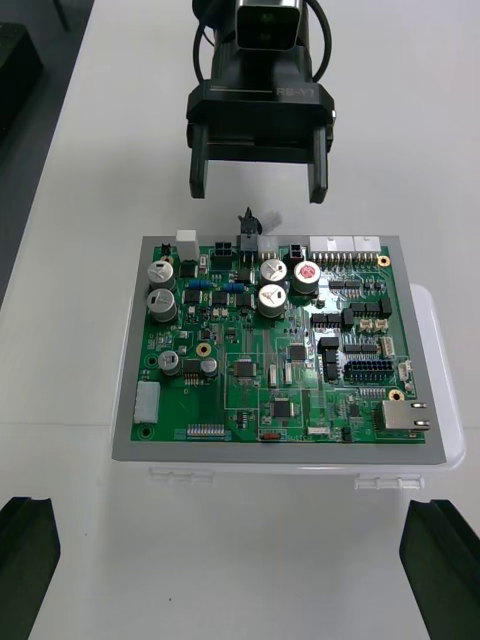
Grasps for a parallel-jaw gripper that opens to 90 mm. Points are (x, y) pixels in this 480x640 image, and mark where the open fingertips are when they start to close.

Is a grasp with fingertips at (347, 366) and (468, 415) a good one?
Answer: No

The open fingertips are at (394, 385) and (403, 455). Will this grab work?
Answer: Yes

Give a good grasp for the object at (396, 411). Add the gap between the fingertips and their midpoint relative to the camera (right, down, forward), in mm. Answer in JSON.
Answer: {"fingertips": [[395, 387], [404, 453]], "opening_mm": 39, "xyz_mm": [96, 57, 228]}

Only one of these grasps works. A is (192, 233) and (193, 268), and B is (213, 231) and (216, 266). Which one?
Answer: A

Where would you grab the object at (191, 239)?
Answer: [[160, 248], [219, 252]]

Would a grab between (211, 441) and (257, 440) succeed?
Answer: No

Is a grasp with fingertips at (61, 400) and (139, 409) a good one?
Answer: No

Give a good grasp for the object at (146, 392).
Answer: [[120, 404], [178, 403]]

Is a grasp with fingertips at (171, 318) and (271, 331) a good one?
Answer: No

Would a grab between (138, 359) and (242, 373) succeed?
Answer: Yes

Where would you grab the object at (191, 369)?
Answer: [[181, 342], [182, 390]]

